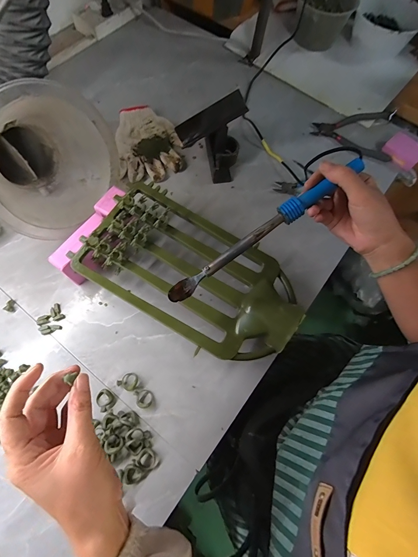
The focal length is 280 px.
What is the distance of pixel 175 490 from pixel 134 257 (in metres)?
0.360

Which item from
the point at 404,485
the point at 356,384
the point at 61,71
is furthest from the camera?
the point at 61,71

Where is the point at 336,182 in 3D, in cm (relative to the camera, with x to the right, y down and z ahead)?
(15.1, -11.2, 33.2)

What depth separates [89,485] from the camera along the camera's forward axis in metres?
0.230

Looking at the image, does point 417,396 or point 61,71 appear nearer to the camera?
point 417,396

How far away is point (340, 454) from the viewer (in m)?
0.261

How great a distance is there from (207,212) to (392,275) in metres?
0.338

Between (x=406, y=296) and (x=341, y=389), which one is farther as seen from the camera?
(x=406, y=296)

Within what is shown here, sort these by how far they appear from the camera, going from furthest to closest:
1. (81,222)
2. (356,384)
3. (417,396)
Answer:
(81,222) → (356,384) → (417,396)

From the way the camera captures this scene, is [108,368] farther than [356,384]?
Yes

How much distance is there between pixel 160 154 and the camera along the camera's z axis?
1.940ft

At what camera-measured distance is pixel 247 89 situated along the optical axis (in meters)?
0.715

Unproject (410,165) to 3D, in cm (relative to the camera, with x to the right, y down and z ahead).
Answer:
(43.0, -24.1, 60.2)

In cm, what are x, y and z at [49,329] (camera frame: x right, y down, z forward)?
(-25.6, 8.2, 45.3)

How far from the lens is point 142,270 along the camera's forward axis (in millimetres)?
422

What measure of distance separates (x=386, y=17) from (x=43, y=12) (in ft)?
3.284

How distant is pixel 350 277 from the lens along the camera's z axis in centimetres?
106.6

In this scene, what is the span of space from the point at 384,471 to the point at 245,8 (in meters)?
1.123

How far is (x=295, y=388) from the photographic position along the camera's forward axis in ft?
1.539

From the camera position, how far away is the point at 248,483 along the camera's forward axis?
415 mm

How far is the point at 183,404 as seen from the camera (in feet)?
1.363

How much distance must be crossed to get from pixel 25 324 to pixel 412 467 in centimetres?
51.8

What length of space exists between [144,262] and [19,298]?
0.213 metres
